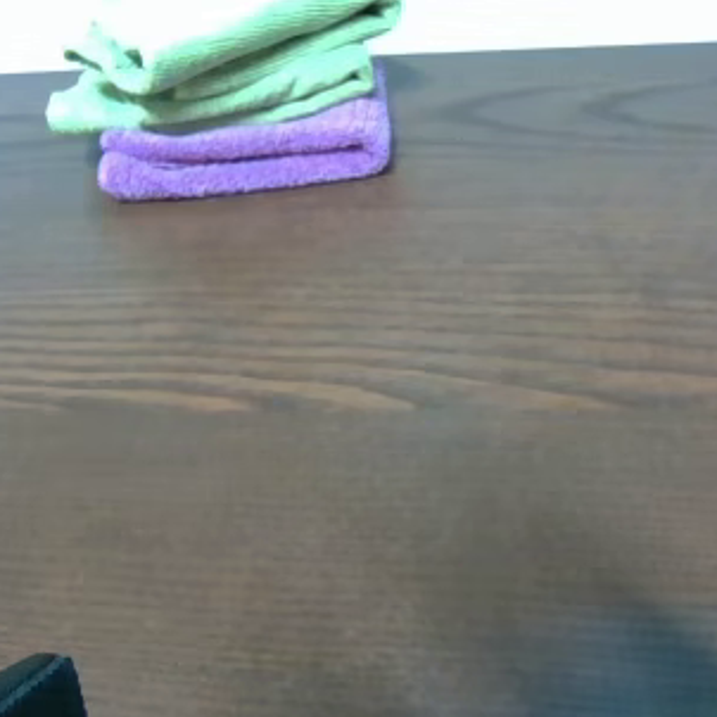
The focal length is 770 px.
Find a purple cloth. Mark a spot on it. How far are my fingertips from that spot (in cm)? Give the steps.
Where the fingertips would meet: at (423, 699), depth ≈ 9.5 cm
Purple cloth: at (326, 148), depth ≈ 40.4 cm
Forward = object depth - fingertip depth = 40.4 - 9.5 = 30.9 cm
Right of the fingertips ≈ -5.4 cm
Down from the fingertips ≈ -18.0 cm
Straight-line distance = √(forward² + right² + down²) = √(30.9² + (-5.4)² + (-18.0)²) = 36.2 cm
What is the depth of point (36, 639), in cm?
22.8
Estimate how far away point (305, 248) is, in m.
0.369
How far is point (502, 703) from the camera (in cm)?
20.5
